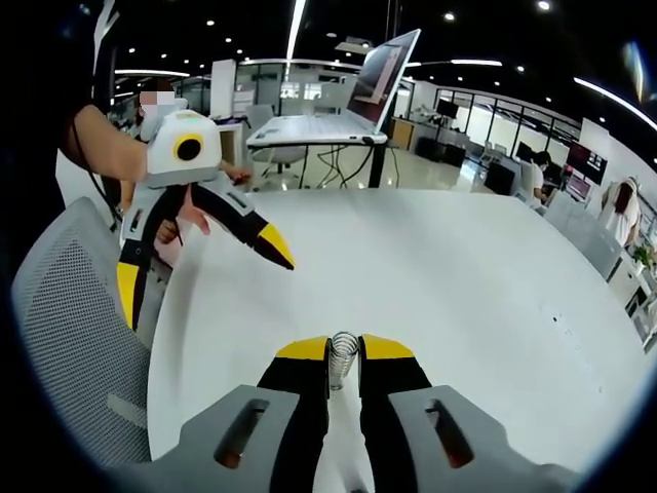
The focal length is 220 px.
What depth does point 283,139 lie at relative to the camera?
0.350 meters

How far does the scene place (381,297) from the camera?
0.863 feet

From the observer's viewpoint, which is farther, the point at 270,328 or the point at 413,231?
the point at 413,231

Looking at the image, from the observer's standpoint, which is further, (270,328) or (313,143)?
(313,143)

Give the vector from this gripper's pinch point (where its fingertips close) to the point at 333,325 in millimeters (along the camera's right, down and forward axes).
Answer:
(-9, 27, 100)

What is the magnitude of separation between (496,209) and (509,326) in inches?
19.54

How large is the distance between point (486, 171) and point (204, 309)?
5.411m

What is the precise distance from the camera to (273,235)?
0.664 ft

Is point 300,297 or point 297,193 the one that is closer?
point 300,297

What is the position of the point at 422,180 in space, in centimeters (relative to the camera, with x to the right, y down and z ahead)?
(133.5, -99.3, 316.6)

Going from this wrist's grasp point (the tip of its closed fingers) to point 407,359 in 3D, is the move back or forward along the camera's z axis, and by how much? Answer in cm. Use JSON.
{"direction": "back", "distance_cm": 4.6}

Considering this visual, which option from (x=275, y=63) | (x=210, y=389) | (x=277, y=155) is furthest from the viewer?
(x=275, y=63)

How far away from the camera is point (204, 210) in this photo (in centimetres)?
20.0

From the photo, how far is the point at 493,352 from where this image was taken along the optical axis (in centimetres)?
19.3

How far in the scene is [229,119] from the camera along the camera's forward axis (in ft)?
5.139

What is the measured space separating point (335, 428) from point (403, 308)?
16.2cm

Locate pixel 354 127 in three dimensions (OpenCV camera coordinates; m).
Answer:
(0.035, -0.239, 0.407)

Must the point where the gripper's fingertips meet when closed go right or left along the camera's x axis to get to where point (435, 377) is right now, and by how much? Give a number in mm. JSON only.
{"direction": "right", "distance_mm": 96}

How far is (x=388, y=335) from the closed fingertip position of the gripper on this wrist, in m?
0.113

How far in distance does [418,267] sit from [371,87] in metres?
0.425

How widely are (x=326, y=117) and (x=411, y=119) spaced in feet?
16.967

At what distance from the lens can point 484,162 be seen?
4.082 m

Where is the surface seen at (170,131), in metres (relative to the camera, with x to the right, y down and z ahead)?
(-0.134, -0.089, 0.119)

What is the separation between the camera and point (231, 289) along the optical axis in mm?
246

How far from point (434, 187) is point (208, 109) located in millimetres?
5451

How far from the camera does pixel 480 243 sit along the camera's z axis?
389 mm

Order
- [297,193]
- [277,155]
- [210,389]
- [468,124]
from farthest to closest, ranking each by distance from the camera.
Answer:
[468,124] → [277,155] → [297,193] → [210,389]
